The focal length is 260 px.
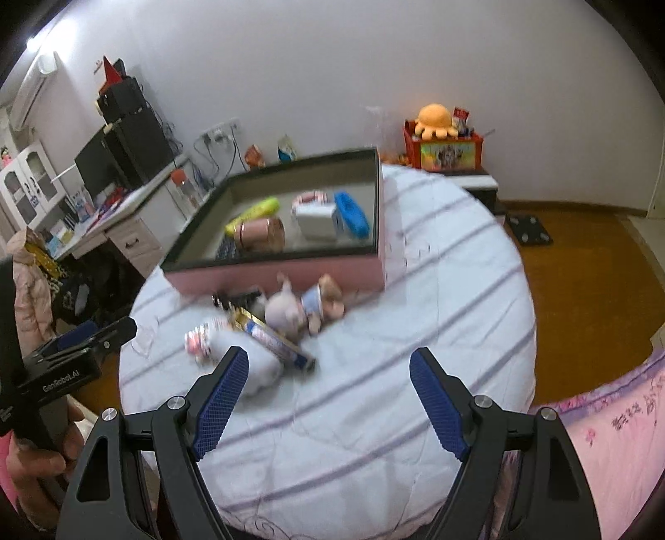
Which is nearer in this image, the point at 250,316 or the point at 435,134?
the point at 250,316

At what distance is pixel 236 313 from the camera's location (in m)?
0.22

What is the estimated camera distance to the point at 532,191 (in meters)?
1.14

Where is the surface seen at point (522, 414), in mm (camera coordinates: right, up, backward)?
(68, -45, -62)

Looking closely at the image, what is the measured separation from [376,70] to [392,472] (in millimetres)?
1277

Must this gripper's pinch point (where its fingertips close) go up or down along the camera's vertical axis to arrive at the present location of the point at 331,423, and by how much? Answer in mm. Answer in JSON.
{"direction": "down", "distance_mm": 70}

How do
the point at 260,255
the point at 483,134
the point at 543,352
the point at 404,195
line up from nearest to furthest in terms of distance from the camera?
the point at 260,255
the point at 404,195
the point at 543,352
the point at 483,134

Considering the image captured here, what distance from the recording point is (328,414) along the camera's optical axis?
18.4cm

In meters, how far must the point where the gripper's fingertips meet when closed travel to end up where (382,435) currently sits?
0.09

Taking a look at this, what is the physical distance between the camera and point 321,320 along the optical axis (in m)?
0.24

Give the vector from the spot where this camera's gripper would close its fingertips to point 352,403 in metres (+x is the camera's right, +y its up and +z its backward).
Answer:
(0.018, -0.056, -0.056)

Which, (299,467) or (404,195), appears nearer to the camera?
(299,467)

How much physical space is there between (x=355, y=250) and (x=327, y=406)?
13.2 cm

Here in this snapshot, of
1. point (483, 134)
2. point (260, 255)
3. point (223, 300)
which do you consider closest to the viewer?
point (260, 255)

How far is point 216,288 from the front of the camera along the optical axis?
0.29 meters

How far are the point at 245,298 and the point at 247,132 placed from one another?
119.2cm

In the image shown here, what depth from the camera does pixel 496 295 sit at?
20.9 centimetres

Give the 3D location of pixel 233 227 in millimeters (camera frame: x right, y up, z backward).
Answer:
(-134, 82, -341)

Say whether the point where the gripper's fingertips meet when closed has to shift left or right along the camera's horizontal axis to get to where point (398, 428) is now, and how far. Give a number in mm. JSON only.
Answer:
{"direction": "right", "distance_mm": 51}

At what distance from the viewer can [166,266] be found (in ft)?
0.95

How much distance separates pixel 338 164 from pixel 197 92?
3.760 feet

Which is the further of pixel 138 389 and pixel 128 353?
pixel 128 353

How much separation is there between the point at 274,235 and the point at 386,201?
16.4 centimetres

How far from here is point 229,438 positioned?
18.4 centimetres

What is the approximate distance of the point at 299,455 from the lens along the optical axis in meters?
0.17

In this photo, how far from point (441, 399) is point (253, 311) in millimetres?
197

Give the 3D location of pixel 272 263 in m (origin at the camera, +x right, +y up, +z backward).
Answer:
(-0.055, 0.021, -0.247)
